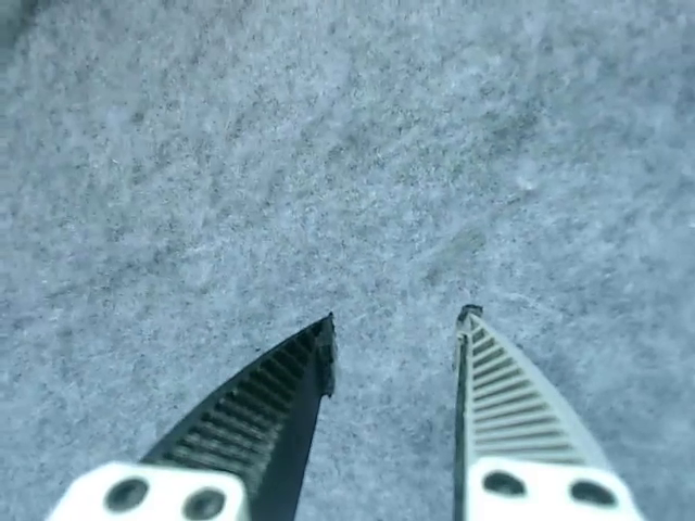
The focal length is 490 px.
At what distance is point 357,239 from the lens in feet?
0.542

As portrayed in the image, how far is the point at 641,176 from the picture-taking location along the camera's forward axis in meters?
0.147

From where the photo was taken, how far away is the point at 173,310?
0.180 m

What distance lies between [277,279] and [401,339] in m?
0.047

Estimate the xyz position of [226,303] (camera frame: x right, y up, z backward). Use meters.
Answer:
(-0.043, -0.016, -0.175)

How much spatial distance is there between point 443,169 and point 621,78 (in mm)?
59

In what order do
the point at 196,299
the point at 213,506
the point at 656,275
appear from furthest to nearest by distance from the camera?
the point at 196,299 > the point at 656,275 > the point at 213,506

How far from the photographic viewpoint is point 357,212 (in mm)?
165

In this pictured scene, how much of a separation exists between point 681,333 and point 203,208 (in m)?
0.159

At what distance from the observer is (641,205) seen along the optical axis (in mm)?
147

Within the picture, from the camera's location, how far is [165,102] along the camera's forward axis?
18.1cm

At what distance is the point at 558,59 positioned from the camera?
0.152 metres

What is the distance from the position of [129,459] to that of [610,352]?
0.171 m

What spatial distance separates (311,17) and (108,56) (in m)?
0.080

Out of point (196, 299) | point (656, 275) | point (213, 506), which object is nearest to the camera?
point (213, 506)

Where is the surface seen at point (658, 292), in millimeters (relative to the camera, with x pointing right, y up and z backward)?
(93, -10, -146)

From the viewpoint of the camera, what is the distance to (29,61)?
0.194 metres

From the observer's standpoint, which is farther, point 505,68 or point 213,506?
point 505,68

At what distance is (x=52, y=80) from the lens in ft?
0.629

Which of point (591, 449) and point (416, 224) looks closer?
point (591, 449)

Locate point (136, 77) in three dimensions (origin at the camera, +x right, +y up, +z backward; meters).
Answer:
(-0.078, 0.068, -0.183)

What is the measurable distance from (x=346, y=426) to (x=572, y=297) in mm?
84
